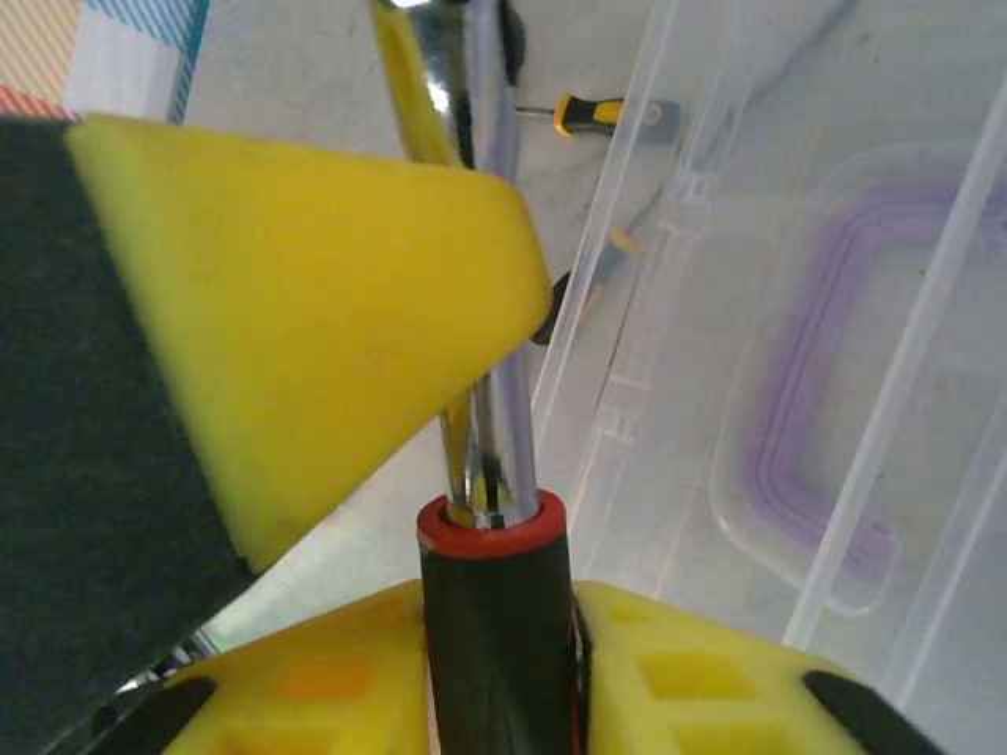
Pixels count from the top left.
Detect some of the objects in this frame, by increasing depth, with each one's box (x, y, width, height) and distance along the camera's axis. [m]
- yellow black sponge: [0, 116, 549, 637]; 0.045 m
- clear plastic container: [533, 0, 474, 753]; 0.226 m
- black orange tool: [530, 187, 134, 159]; 0.269 m
- yellow black screwdriver: [516, 94, 165, 49]; 0.277 m
- colorful striped cloth: [0, 0, 209, 123]; 0.519 m

